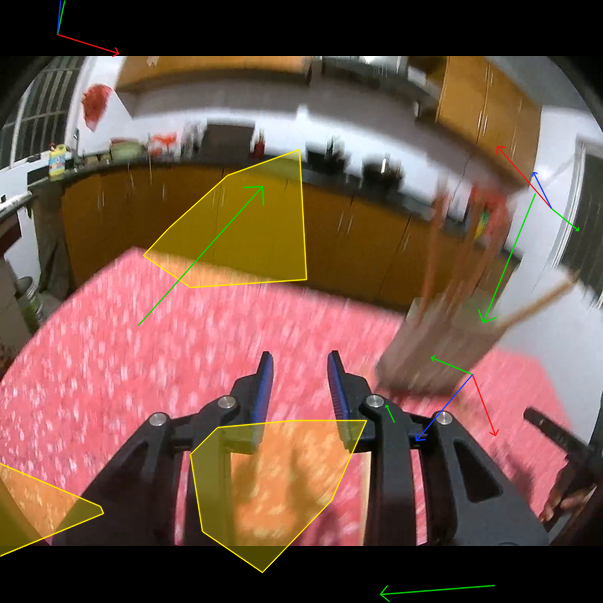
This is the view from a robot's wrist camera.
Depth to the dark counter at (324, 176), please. The z-distance from the camera to the dark counter at (324, 176) is 128.0 cm.
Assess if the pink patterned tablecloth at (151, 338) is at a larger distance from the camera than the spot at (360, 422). yep
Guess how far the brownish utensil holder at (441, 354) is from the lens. The estimated depth of the brownish utensil holder at (441, 354) from the camera is 22.5 cm.
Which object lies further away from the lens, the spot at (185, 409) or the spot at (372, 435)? Of the spot at (185, 409) and the spot at (372, 435), the one with the larger depth is the spot at (185, 409).
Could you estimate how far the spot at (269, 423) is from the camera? The camera sees the spot at (269, 423) at a depth of 21.4 cm.
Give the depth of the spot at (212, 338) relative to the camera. From the lens, the spot at (212, 338) is about 28.6 cm away.
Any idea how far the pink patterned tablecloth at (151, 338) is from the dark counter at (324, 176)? Measured in 3D, the distance from the pink patterned tablecloth at (151, 338) to the dark counter at (324, 176) is 136.0 cm.
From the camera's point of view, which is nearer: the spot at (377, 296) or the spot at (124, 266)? Between the spot at (124, 266) and the spot at (377, 296), the nearer to the camera turns out to be the spot at (124, 266).
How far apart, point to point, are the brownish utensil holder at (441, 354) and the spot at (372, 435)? As the crow flies, the brownish utensil holder at (441, 354) to the spot at (372, 435) is 21.1 cm.
